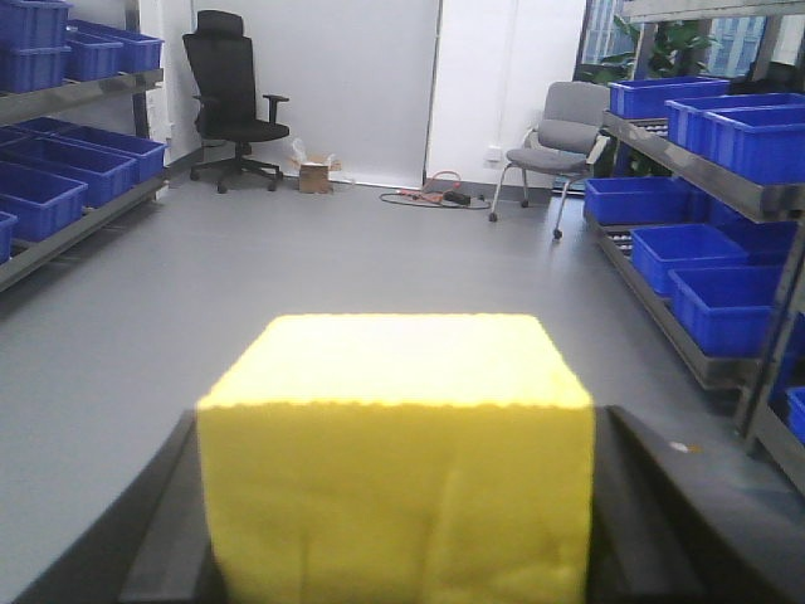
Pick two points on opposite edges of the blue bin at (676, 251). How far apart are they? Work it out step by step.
Real size ≈ 36.0 cm
Endpoints: (635, 268), (722, 233)
Size in pixels = √((722 - 635)² + (268 - 233)²) = 94 px
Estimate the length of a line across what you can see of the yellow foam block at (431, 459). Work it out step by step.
Real size ≈ 4.8 cm
Endpoints: (201, 459), (591, 459)
Size in pixels = 591 - 201 = 390 px
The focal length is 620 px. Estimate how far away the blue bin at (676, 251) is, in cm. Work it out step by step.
Depth = focal length · real size / size in pixels = 620 · 36.0 / 94 = 237.4 cm
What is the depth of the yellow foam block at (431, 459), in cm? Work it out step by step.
Depth = focal length · real size / size in pixels = 620 · 4.8 / 390 = 7.6 cm
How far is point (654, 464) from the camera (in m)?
0.087
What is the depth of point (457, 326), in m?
0.099
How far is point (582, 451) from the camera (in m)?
0.077
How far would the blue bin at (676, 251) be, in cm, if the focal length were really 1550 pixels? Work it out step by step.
Depth = focal length · real size / size in pixels = 1550 · 36.0 / 94 = 593.6 cm
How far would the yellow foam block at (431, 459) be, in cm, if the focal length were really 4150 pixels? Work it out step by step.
Depth = focal length · real size / size in pixels = 4150 · 4.8 / 390 = 51.1 cm
